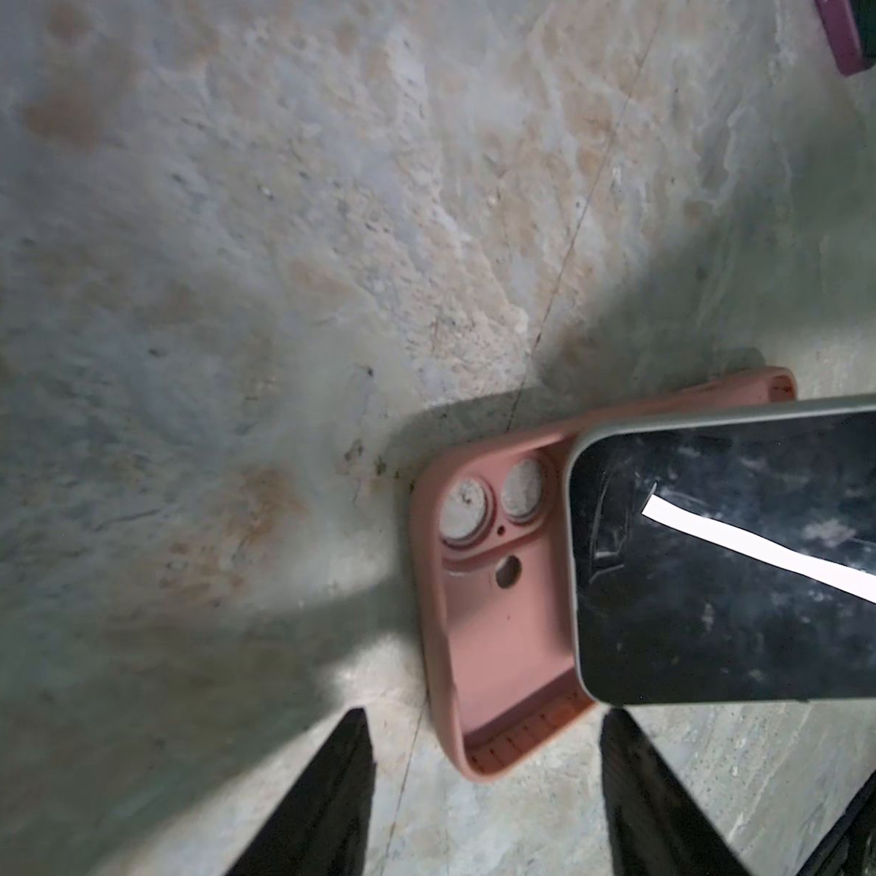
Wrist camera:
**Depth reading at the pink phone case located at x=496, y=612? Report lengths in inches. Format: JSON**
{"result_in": 4.8}

